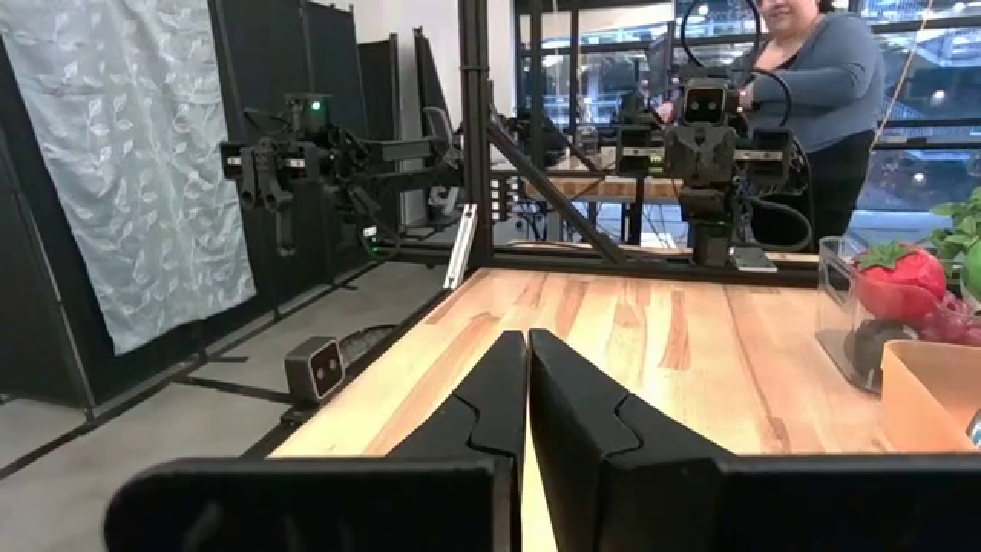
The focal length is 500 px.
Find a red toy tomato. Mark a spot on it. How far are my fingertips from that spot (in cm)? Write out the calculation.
Where the fingertips would meet: at (536, 357), depth ≈ 10.9 cm
Red toy tomato: at (900, 285), depth ≈ 40.2 cm
Ahead = object depth - fingertip depth = 40.2 - 10.9 = 29.3 cm
Right of the fingertips ≈ 32.6 cm
Down from the fingertips ≈ -0.7 cm
Straight-line distance = sqrt(ahead^2 + right^2 + down^2) = sqrt(29.3^2 + 32.6^2 + (-0.7)^2) = 43.8 cm
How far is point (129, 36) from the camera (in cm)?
201.8
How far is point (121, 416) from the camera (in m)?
1.96
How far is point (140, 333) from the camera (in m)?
2.11
